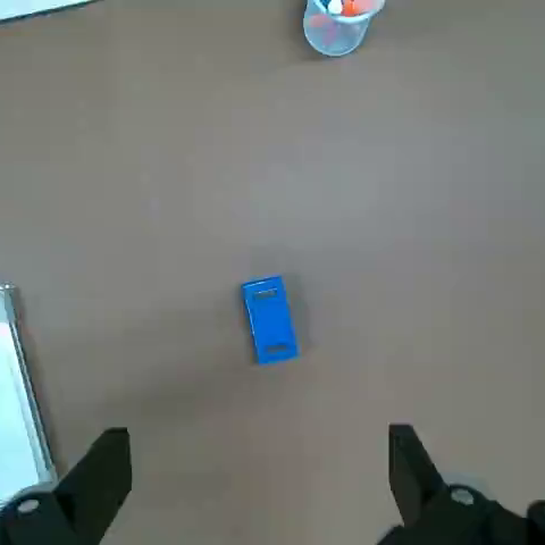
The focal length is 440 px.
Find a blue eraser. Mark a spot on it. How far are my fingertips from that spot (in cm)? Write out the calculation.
Where the fingertips would meet: at (263, 428), depth: about 15.6 cm
Blue eraser: at (265, 295), depth: about 56.1 cm
Forward = object depth - fingertip depth = 56.1 - 15.6 = 40.5 cm
Right of the fingertips: about -2.0 cm
Down from the fingertips: about -2.8 cm
Total distance = sqrt(forward^2 + right^2 + down^2) = sqrt(40.5^2 + (-2.0)^2 + (-2.8)^2) = 40.6 cm
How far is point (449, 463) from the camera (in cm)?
61.8
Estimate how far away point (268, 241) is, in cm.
58.6
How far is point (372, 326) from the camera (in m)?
0.600
